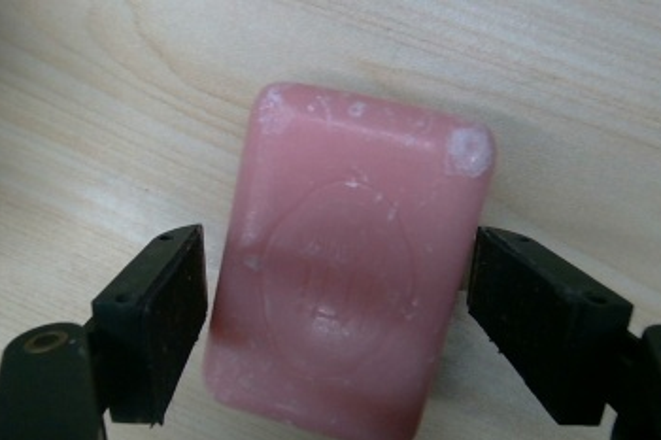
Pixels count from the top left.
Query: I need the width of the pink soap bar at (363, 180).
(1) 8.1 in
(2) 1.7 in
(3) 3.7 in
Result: (2)
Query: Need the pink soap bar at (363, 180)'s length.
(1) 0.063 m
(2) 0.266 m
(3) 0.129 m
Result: (1)
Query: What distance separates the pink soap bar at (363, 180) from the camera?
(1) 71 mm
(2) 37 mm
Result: (1)
